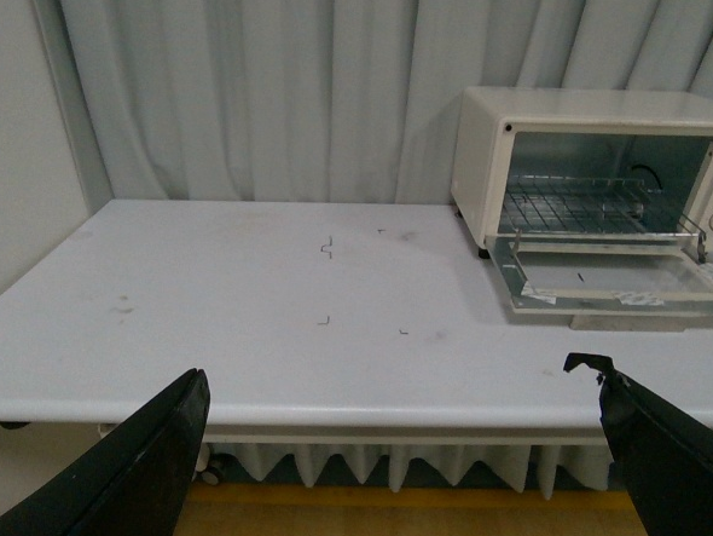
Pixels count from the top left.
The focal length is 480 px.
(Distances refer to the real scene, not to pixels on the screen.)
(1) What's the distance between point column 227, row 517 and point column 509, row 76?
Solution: 36.5 inches.
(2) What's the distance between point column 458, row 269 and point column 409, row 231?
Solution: 5.2 inches.
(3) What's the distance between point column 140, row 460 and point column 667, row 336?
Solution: 23.6 inches.
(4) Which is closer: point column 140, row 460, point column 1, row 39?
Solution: Point column 140, row 460.
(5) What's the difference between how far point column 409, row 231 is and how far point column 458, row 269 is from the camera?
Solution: 4.1 inches.
